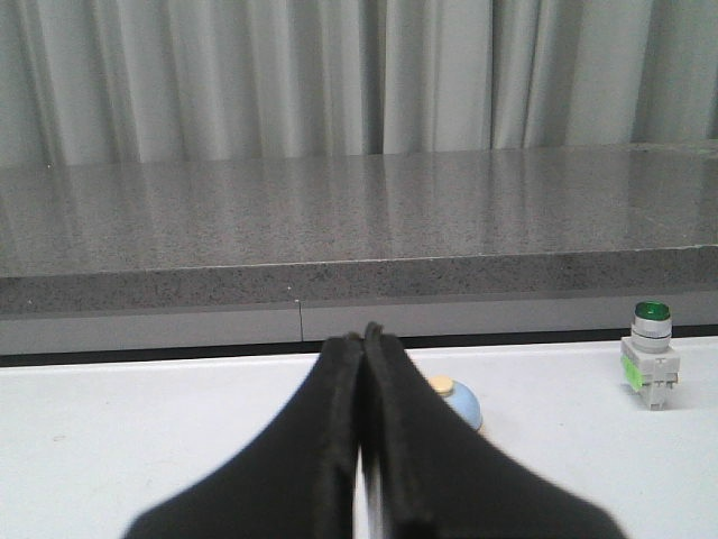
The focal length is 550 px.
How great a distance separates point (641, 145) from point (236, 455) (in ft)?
3.752

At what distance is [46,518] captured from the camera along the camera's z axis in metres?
0.362

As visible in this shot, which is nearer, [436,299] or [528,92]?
[436,299]

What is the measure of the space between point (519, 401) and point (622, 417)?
76 millimetres

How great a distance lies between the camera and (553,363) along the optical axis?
0.510m

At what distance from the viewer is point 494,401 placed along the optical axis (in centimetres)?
45.9

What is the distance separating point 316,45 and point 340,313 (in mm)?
724

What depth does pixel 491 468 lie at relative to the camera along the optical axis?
7.0 cm

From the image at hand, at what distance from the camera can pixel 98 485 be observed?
0.389 meters

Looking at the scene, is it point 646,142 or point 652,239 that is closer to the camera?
point 652,239

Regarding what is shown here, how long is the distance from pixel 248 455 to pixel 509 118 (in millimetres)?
1112

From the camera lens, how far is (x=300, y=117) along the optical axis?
111.0cm

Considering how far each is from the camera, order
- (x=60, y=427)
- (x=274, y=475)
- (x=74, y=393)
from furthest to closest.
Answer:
1. (x=74, y=393)
2. (x=60, y=427)
3. (x=274, y=475)

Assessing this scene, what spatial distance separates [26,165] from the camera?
115.4 centimetres

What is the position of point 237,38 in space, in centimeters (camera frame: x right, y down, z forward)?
(-24.0, -40.2, 108.2)

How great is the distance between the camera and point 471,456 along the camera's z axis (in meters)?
0.073

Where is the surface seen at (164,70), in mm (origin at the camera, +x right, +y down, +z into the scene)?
(-389, -347, 1102)

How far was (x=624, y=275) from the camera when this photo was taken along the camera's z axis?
51.7cm

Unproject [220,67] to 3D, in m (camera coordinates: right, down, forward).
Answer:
(-0.270, -0.342, 1.071)

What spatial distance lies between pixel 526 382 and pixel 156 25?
96.9 centimetres

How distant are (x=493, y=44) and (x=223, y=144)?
56.6 centimetres

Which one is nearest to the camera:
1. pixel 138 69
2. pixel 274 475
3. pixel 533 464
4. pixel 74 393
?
pixel 274 475

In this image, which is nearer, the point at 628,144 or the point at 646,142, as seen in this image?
the point at 628,144
